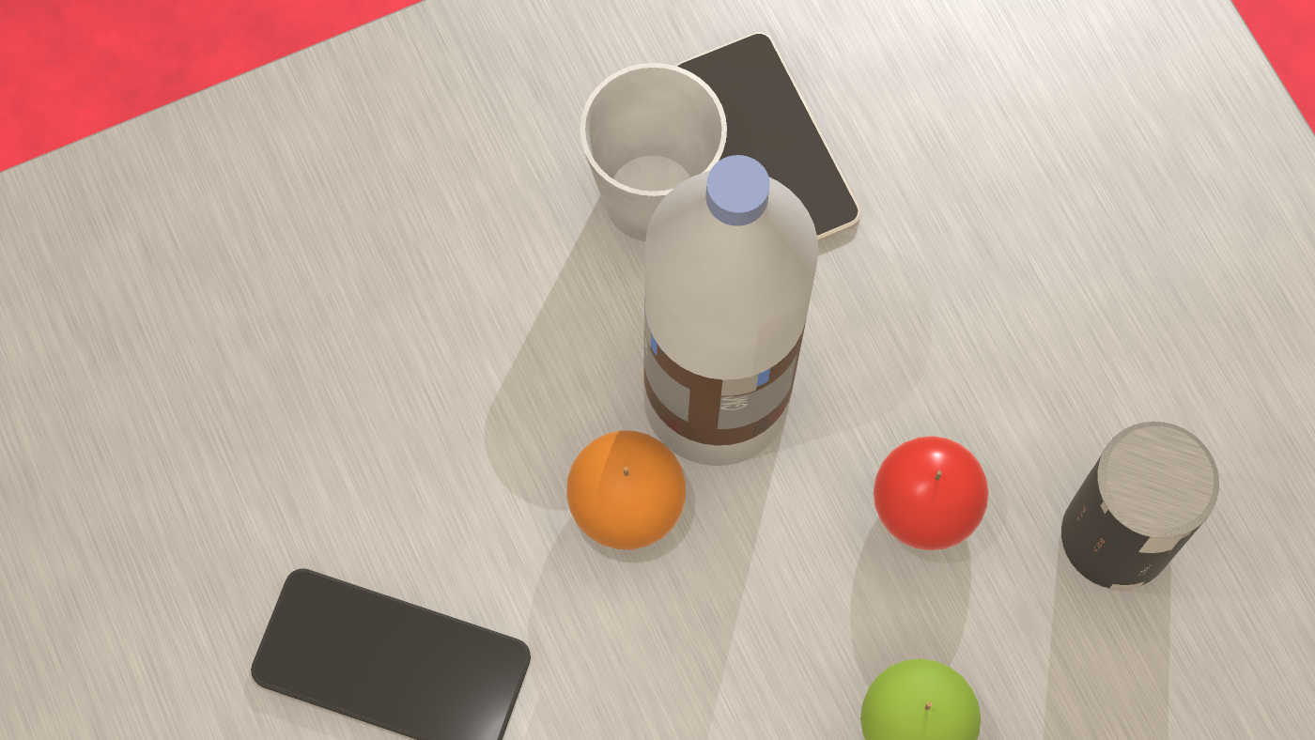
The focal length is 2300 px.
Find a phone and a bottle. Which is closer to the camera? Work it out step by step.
Phone: pixel (389, 661), depth ≈ 132.1 cm
Bottle: pixel (725, 311), depth ≈ 114.4 cm
Depths: 114.4 < 132.1
Closer to the camera: bottle
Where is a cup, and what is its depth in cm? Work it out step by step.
Pixel: (649, 138)
Edges: (598, 187), (700, 77)
Apparent span = √((700 - 598)² + (187 - 77)²) = 150 px
Real span ≈ 9.0 cm
Distance = focal length × real span / apparent span = 2300 × 9.0 / 150 = 138.0 cm
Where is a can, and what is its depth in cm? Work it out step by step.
Pixel: (1139, 504)
Edges: (1089, 473), (1188, 539)
Apparent span = √((1188 - 1089)² + (539 - 473)²) = 119 px
Real span ≈ 6.3 cm
Distance = focal length × real span / apparent span = 2300 × 6.3 / 119 = 121.8 cm
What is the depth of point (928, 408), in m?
1.384
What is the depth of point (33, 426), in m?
1.375
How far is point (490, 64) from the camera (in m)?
1.459
